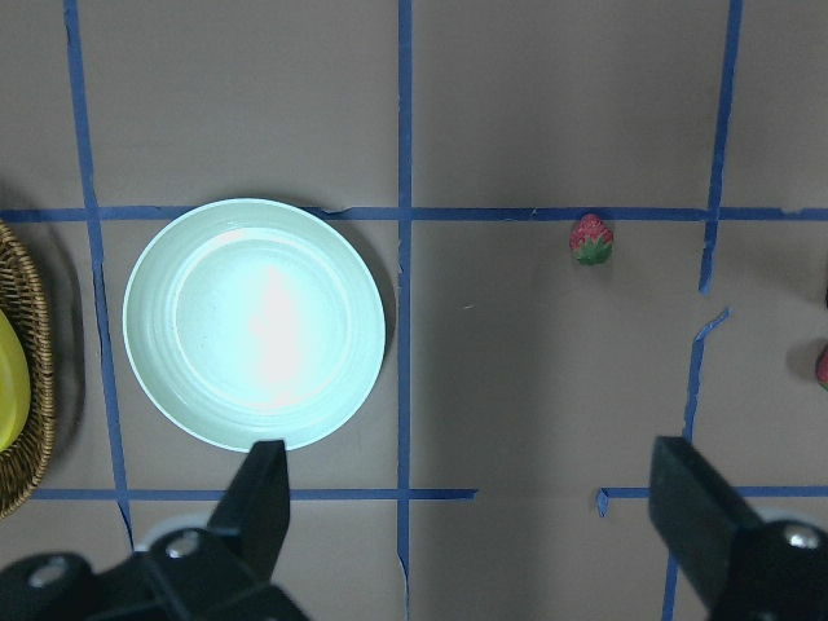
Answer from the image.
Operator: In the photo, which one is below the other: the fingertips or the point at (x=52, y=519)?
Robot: the point at (x=52, y=519)
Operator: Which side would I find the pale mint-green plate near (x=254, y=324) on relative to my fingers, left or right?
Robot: left
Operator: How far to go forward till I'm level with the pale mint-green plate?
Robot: 30.5 centimetres
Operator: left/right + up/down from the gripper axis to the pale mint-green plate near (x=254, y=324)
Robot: 15.0 centimetres to the left and 3.8 centimetres down
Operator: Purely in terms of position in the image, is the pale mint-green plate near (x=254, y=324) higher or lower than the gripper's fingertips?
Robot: higher
